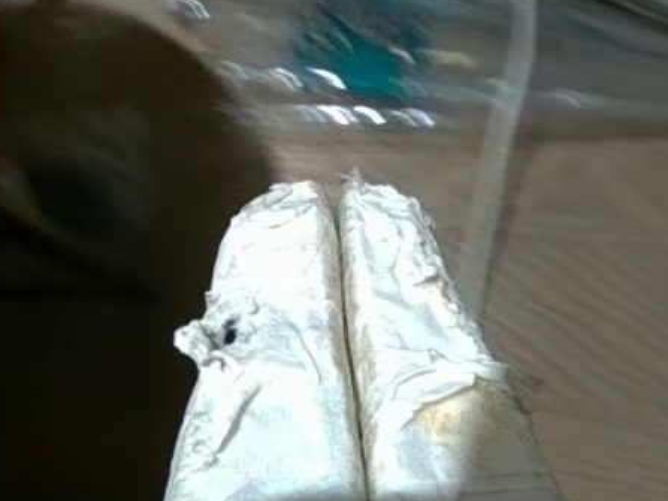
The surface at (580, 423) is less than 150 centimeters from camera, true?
yes
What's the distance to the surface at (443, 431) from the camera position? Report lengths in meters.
Looks like 0.088 meters.
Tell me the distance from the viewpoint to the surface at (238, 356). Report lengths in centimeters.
Estimated at 9.5 centimeters.
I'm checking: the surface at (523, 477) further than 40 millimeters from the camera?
yes
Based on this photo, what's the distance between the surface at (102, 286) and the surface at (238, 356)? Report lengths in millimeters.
They're about 725 millimeters apart.
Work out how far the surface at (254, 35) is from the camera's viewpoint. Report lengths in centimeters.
About 76.7 centimeters from the camera.
